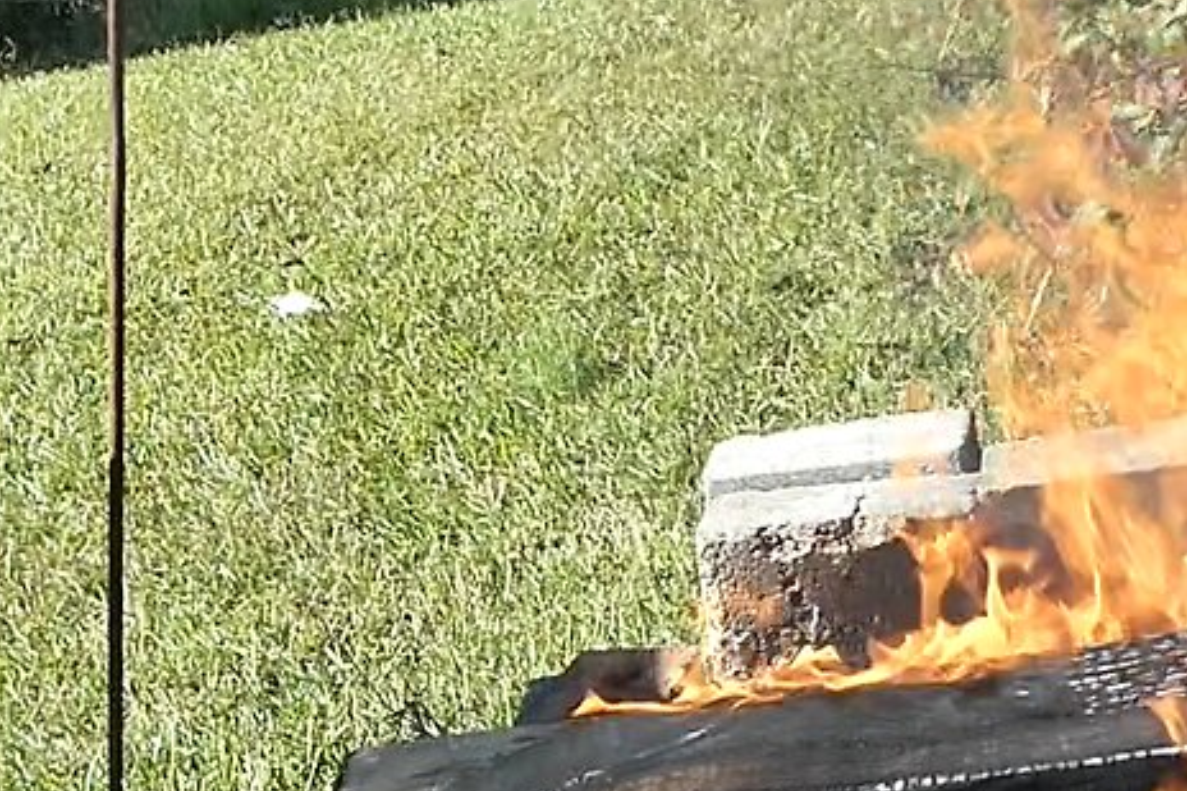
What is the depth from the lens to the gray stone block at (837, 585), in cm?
277.9
